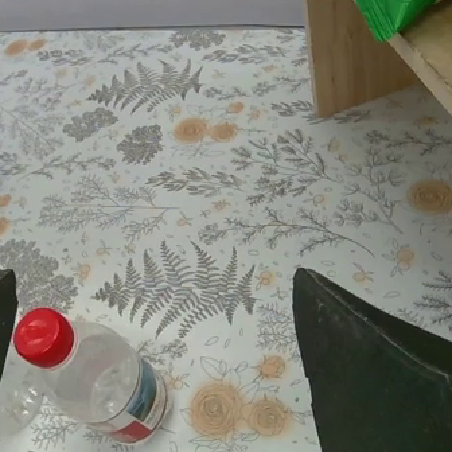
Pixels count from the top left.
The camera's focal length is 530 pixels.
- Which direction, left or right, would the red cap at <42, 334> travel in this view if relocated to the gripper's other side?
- right
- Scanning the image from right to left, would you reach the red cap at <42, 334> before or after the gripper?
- after
